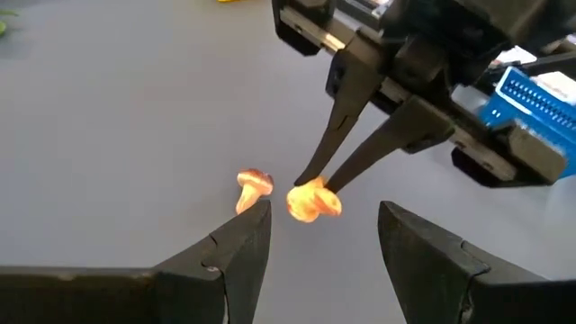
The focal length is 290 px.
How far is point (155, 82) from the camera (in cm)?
27.6
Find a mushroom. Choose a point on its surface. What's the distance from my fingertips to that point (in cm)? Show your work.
Where the fingertips would meet: pixel (317, 215), depth ≈ 11.0 cm
Mushroom: pixel (255, 180), depth ≈ 21.9 cm
Ahead = object depth - fingertip depth = 21.9 - 11.0 = 10.9 cm
Right of the fingertips ≈ -3.7 cm
Down from the fingertips ≈ -0.7 cm
Distance = √(ahead² + right² + down²) = √(10.9² + (-3.7)² + (-0.7)²) = 11.5 cm
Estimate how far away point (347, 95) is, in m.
0.157
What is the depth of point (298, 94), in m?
0.332
